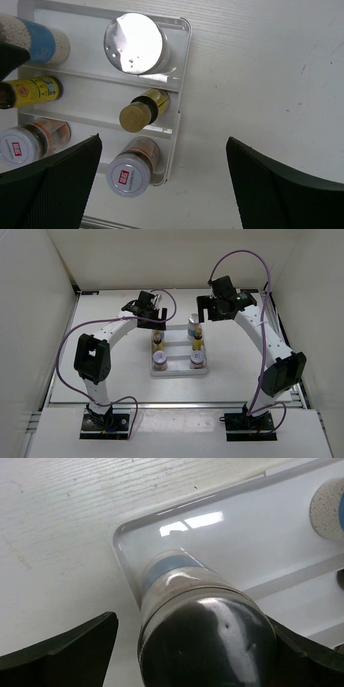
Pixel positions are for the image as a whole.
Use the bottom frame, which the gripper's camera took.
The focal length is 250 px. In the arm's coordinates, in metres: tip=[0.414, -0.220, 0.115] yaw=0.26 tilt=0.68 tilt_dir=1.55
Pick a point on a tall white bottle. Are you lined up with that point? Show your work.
Tall white bottle: at (204, 658)
Going straight down, the gripper lands at: (184, 618)
Error right in the picture ≈ -0.001 m
Error up in the picture ≈ 0.002 m
Picture right, in the arm's axes = (cos(yaw), sin(yaw)) = (cos(0.26), sin(0.26)) = (0.966, 0.257)
Picture up, in the arm's axes = (-sin(yaw), cos(yaw)) = (-0.257, 0.966)
Move = error right × picture right + error up × picture up = -0.001 × (0.966, 0.257) + 0.002 × (-0.257, 0.966) = (-0.001, 0.002) m
Target = tip + move = (0.414, -0.220) + (-0.001, 0.002) = (0.413, -0.218) m
Length of the move = √((-0.001)² + 0.002²) = 0.002 m
Lined up (within 0.02 m)? 0.002 < 0.02, so yes
